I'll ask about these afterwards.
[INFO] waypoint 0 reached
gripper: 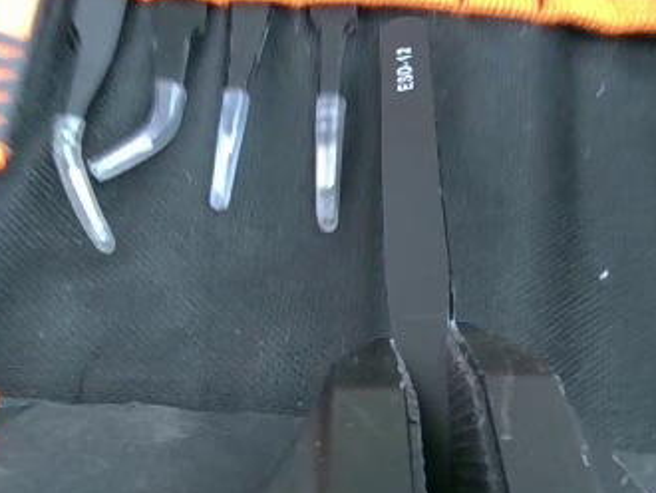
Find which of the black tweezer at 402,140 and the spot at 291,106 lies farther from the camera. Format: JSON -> {"result": "spot at 291,106"}
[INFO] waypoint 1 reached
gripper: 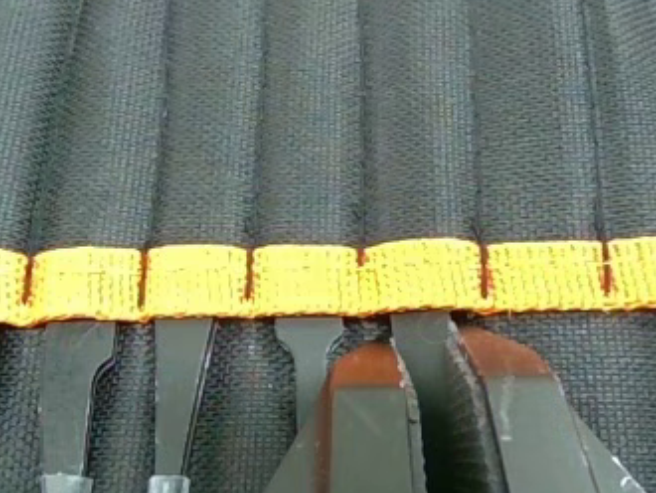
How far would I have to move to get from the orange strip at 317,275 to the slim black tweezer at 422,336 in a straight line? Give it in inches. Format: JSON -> {"result_in": 0.6}
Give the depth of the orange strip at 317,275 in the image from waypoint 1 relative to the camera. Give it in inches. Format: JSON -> {"result_in": 4.1}
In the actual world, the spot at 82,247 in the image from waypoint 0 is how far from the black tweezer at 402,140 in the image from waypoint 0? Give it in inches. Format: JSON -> {"result_in": 2.2}
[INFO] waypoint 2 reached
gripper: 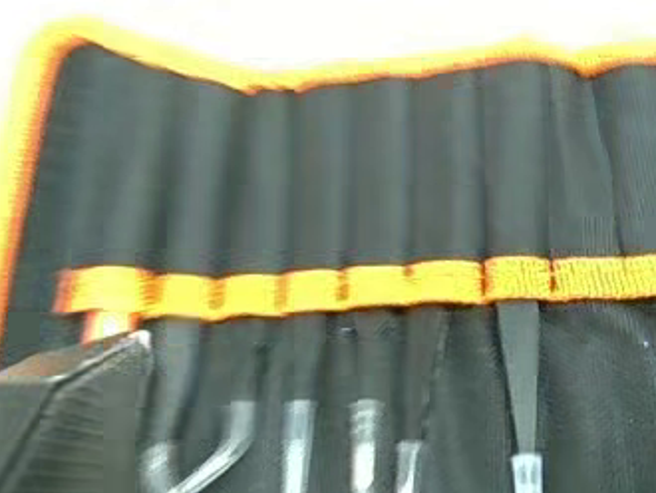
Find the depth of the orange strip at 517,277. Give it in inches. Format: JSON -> {"result_in": 6.9}
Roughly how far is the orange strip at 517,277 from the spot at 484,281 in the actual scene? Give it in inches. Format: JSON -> {"result_in": 0.3}
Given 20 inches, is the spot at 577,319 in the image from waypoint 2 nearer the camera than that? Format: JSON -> {"result": true}
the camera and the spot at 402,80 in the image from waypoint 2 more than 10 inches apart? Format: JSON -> {"result": false}
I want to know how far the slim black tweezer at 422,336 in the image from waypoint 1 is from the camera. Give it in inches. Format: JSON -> {"result_in": 4.0}
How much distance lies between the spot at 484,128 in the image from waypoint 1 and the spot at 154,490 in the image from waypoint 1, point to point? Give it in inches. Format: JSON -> {"result_in": 2.6}
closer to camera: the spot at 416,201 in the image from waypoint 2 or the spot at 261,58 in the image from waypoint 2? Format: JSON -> {"result": "spot at 416,201 in the image from waypoint 2"}
